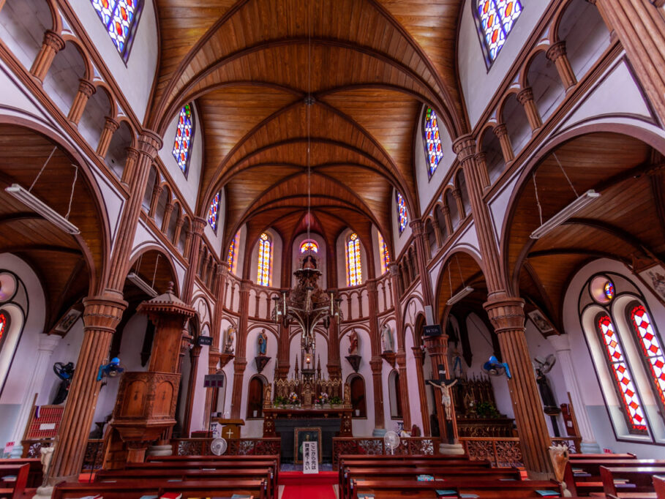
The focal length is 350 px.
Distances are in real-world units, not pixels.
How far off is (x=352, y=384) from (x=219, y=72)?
16.8m

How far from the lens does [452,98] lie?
10.9 m

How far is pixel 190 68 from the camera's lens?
10.9 m

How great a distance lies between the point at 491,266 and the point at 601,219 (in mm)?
3334

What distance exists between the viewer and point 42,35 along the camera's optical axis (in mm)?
6788

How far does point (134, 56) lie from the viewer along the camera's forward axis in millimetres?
9179

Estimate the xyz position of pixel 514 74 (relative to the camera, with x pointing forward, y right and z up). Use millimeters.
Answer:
(8151, 4074, 3919)

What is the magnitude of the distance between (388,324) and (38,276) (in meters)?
15.3

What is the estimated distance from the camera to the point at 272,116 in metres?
14.6

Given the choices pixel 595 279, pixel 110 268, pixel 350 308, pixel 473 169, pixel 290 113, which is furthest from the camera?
pixel 350 308

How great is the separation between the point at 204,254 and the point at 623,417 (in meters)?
16.3

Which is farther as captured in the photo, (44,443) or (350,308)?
(350,308)

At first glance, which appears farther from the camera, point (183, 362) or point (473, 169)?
point (183, 362)

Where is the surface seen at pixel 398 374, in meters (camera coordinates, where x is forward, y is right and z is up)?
(17.96, 3.28, -6.31)

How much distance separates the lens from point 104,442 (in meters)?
9.41

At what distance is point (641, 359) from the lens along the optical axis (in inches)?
432

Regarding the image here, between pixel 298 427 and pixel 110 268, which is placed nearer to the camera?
pixel 110 268

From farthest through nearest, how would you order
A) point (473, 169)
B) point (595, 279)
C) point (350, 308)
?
point (350, 308) > point (595, 279) > point (473, 169)

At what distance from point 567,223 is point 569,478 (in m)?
5.97

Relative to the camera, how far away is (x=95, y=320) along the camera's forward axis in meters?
7.36

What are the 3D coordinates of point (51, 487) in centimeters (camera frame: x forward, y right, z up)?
(606, -501, -424)

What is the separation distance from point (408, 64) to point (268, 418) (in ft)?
44.3

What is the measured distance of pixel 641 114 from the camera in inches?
188
